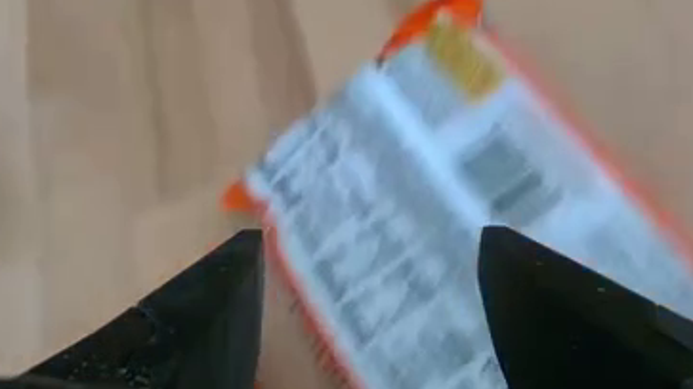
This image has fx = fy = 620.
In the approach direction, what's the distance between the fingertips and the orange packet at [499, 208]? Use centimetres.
6.4 centimetres along the approach axis.
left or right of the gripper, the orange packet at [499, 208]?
Confirmed: right.
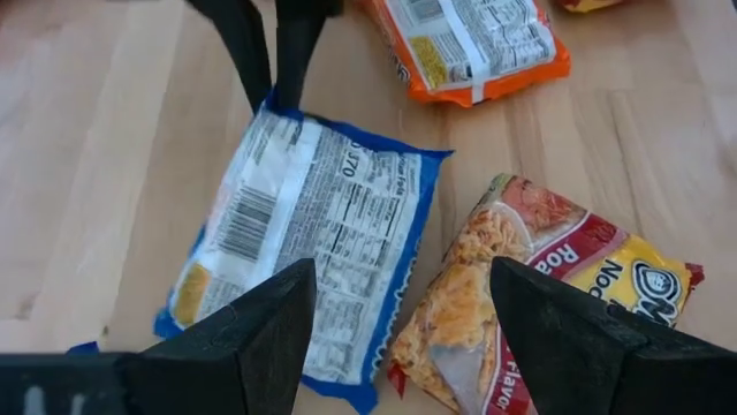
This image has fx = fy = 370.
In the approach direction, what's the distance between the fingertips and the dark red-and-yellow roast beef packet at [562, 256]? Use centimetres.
6.3 centimetres along the approach axis.
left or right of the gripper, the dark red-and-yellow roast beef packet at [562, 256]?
Confirmed: right.
